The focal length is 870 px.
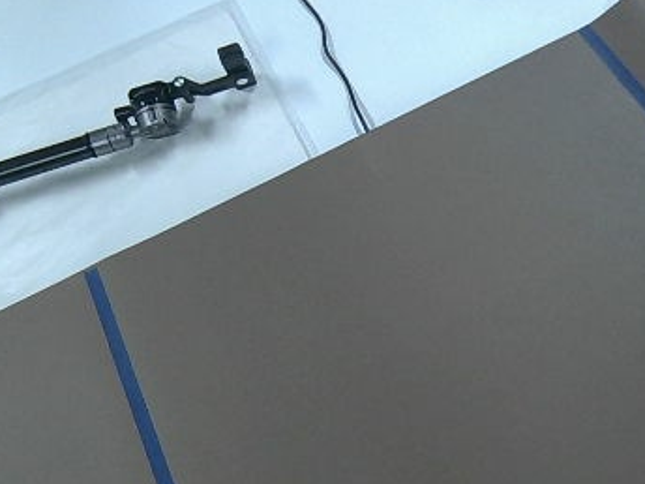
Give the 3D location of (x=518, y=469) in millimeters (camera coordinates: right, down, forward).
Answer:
(114, 133, 494)

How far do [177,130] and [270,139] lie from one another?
88mm

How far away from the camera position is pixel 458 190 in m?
0.602

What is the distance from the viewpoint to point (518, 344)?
1.751 feet

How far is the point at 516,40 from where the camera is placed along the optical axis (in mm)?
792

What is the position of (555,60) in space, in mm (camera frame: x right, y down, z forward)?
(172, -133, 640)

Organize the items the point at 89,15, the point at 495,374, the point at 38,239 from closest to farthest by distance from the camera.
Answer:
1. the point at 495,374
2. the point at 38,239
3. the point at 89,15

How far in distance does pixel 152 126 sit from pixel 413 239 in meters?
0.300

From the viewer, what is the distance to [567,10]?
79.7 centimetres

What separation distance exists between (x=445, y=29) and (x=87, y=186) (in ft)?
1.170

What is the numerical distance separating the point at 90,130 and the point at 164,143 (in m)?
0.063

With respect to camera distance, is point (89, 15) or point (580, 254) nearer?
point (580, 254)

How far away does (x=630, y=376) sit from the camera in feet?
1.663

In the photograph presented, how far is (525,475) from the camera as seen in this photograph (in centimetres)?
49.1

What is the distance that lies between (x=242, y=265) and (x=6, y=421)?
0.184 meters

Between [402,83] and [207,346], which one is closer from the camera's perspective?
[207,346]

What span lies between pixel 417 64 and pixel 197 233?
29.0 centimetres

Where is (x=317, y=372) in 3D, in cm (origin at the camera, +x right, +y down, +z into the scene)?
(-0.3, 8.3, 55.5)

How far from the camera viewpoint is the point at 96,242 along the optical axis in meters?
0.773

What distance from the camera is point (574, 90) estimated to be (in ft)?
2.044

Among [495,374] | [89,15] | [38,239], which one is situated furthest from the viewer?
[89,15]

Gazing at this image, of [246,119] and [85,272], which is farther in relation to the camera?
[246,119]

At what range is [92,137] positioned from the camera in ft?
2.588
